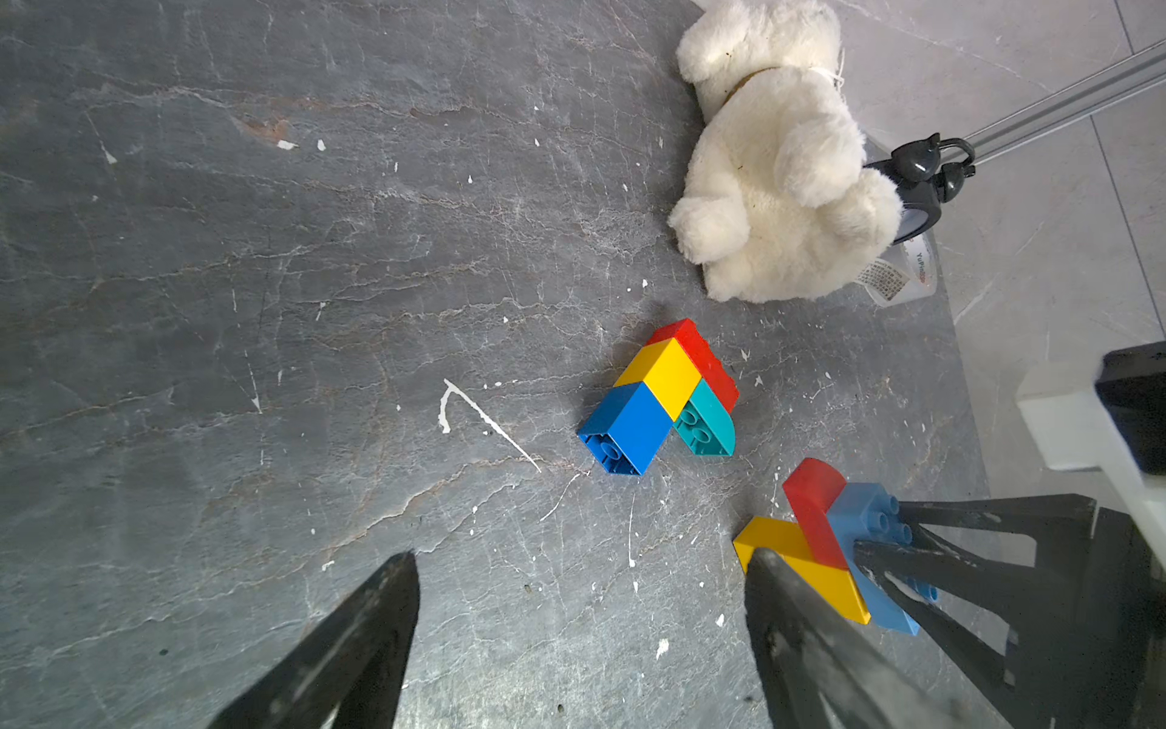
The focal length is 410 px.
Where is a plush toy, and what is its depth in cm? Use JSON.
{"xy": [783, 216], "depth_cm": 29.0}
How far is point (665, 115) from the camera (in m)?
0.35
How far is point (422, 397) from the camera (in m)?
0.20
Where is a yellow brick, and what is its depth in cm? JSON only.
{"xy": [835, 583], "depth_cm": 23.1}
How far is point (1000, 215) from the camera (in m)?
0.63
